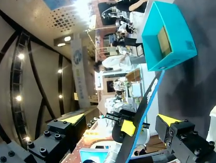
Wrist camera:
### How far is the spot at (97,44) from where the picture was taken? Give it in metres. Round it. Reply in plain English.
6.4 meters, roughly.

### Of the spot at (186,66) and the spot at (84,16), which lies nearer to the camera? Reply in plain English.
The spot at (186,66) is closer.

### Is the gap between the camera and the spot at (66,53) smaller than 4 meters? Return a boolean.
False

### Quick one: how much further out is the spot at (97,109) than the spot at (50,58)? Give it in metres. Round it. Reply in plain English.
The spot at (97,109) sits 1.4 meters further back.

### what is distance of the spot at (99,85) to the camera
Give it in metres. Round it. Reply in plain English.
That's 6.8 meters.

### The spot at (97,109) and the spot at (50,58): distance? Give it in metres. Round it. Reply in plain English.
Close to 4.7 meters.

